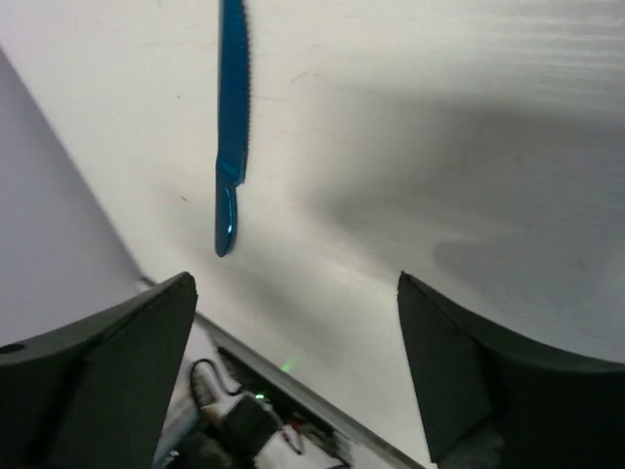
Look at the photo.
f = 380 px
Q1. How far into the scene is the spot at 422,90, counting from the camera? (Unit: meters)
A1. Somewhere near 0.126 m.

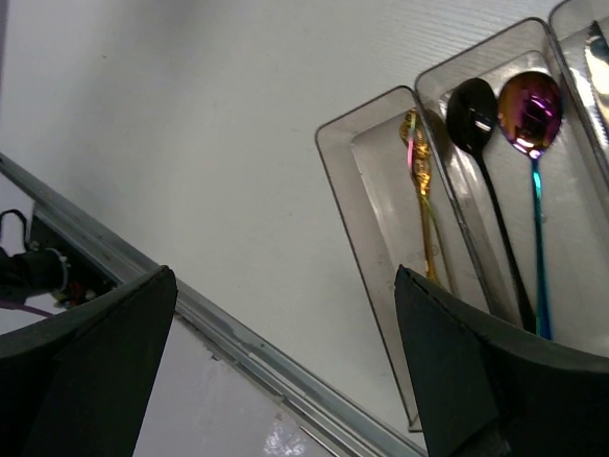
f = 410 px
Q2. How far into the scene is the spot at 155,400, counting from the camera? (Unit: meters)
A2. Somewhere near 0.521 m.

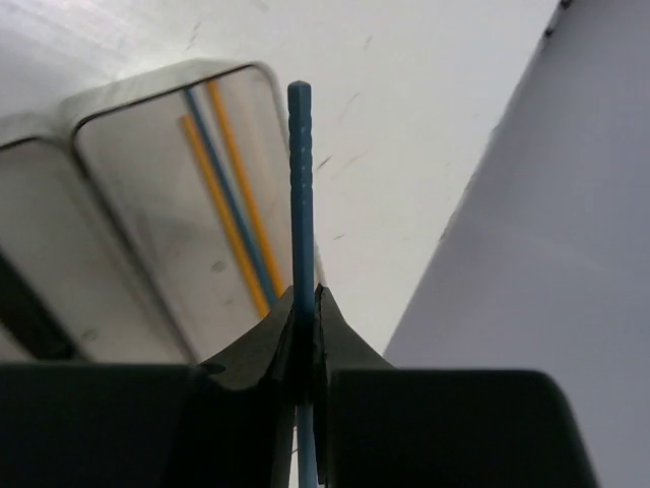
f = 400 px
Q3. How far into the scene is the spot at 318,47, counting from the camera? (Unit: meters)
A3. Somewhere near 0.228 m.

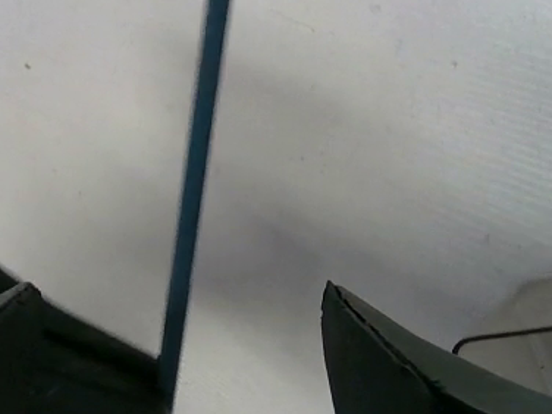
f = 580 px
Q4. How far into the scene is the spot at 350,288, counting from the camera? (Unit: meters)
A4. Somewhere near 0.285 m.

